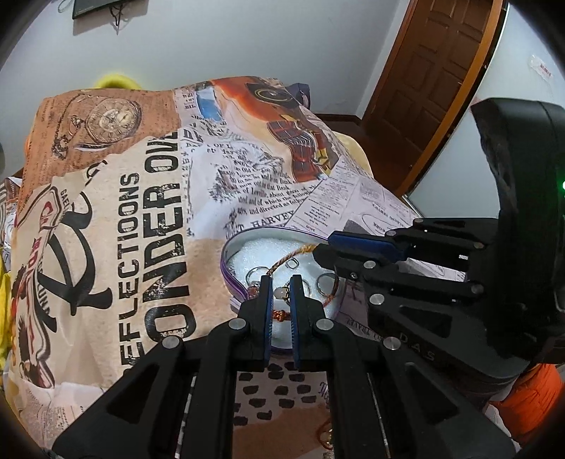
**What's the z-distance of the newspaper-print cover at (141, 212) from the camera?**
0.179 m

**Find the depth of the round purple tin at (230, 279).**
0.149 m

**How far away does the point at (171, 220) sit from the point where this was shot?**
0.184 m

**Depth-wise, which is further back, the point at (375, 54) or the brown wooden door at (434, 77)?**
the point at (375, 54)

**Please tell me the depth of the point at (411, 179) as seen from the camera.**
1.060 m

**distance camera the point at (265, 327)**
0.081 m

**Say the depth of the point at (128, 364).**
0.101 m

